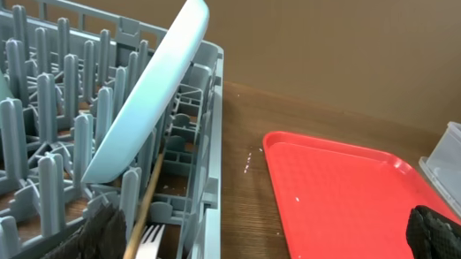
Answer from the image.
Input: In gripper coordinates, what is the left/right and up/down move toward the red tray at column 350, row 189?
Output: Right by 0.122 metres, then down by 0.205 metres.
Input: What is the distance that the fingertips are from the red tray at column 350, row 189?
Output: About 0.357 metres.
